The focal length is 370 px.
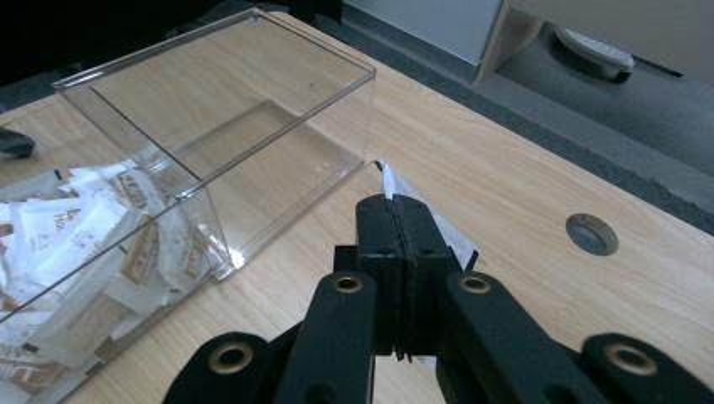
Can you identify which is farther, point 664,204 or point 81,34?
point 81,34

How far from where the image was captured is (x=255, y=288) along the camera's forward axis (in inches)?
11.60

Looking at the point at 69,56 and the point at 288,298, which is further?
the point at 69,56

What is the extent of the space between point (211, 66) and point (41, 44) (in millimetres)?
1326

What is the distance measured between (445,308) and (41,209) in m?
0.296

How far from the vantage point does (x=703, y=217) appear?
46.91 inches

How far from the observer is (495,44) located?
4.730ft

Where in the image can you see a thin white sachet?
(450, 238)

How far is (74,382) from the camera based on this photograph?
0.775 ft

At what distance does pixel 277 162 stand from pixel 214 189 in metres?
0.052

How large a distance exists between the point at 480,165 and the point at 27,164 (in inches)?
18.27

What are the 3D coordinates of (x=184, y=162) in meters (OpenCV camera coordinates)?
(-0.176, -0.040, 0.373)

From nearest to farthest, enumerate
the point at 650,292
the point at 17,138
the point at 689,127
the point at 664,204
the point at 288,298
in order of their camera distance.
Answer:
the point at 288,298, the point at 650,292, the point at 17,138, the point at 664,204, the point at 689,127

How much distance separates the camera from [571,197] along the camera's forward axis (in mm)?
381

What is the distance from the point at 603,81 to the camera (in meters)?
1.650

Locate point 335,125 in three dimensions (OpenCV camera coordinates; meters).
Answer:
(-0.017, -0.062, 0.300)

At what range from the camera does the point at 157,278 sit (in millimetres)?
253

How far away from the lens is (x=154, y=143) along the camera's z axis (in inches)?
9.50
